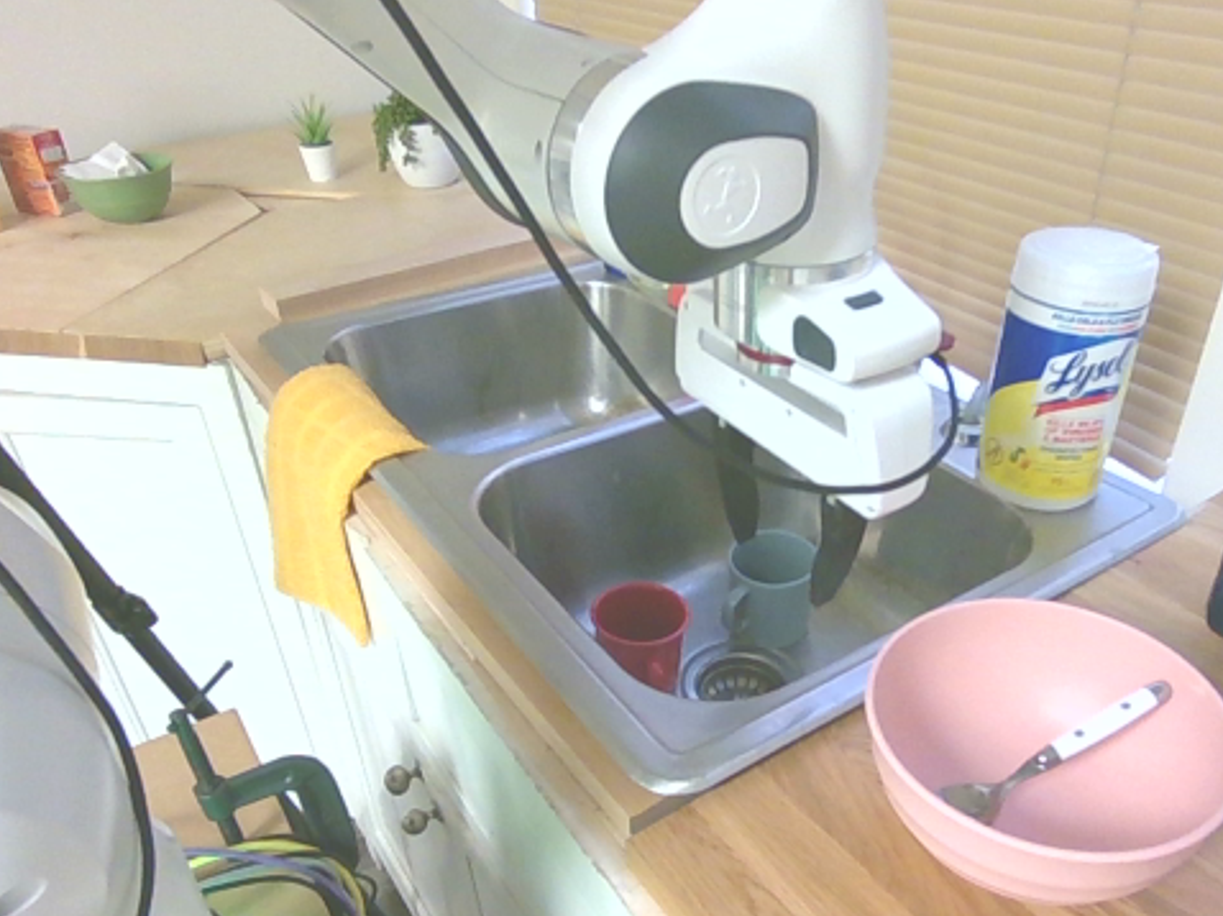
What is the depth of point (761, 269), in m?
0.511
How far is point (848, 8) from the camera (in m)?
0.444
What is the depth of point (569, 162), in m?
0.440
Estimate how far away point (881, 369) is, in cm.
49.8
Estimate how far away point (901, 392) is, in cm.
51.0
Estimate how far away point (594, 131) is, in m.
0.426
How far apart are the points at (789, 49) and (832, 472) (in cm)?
21.2
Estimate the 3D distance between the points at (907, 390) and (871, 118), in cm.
12.9
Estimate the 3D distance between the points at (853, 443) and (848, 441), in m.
0.004
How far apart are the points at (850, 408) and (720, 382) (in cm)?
12.9
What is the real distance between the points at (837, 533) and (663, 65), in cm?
27.1
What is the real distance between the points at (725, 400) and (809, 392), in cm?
8.5
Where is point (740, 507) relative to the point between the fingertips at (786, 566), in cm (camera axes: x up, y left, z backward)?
3.9, 3.0, -0.7
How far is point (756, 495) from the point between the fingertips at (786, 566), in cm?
5.3
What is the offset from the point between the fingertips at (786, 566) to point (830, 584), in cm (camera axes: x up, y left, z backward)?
-1.1, -2.2, 4.7
